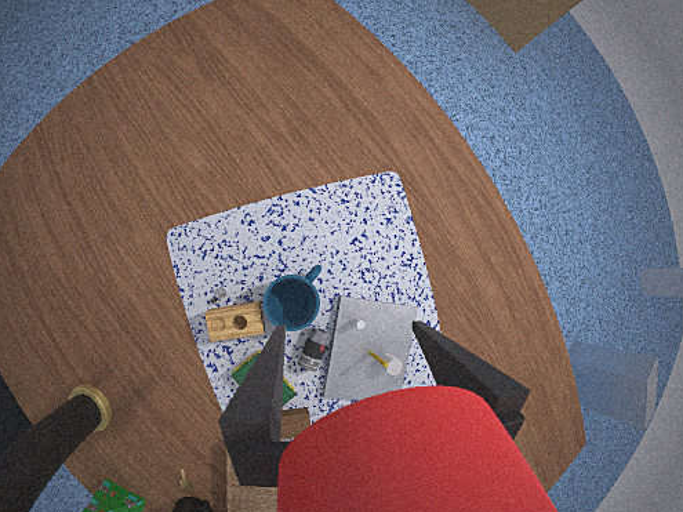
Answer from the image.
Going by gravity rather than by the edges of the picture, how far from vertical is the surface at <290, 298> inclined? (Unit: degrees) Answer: 90°
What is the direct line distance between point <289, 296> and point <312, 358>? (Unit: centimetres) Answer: 9.9 cm
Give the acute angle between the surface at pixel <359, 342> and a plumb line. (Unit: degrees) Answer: 90°
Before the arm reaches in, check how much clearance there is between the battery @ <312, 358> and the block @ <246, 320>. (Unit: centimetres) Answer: 6.4 cm
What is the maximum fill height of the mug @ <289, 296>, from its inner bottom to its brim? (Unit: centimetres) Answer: 5.5 cm
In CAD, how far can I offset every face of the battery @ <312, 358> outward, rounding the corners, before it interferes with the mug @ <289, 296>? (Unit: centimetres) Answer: 1.8 cm
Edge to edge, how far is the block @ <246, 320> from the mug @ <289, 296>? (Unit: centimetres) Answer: 0.7 cm
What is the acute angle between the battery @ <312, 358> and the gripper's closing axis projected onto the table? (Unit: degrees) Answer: 67°
